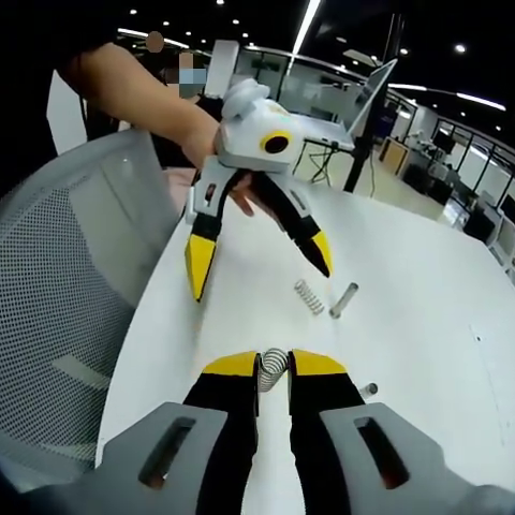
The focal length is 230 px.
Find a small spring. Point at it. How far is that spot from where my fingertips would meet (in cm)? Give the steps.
Where the fingertips would meet: pixel (273, 357), depth ≈ 12.5 cm
Small spring: pixel (313, 303), depth ≈ 28.6 cm
Forward = object depth - fingertip depth = 28.6 - 12.5 = 16.1 cm
Right of the fingertips ≈ 5.7 cm
Down from the fingertips ≈ 0.3 cm
Straight-line distance = √(forward² + right² + down²) = √(16.1² + 5.7² + 0.3²) = 17.1 cm
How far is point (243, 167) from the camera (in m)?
0.206
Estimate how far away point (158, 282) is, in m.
0.261
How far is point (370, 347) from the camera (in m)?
0.251
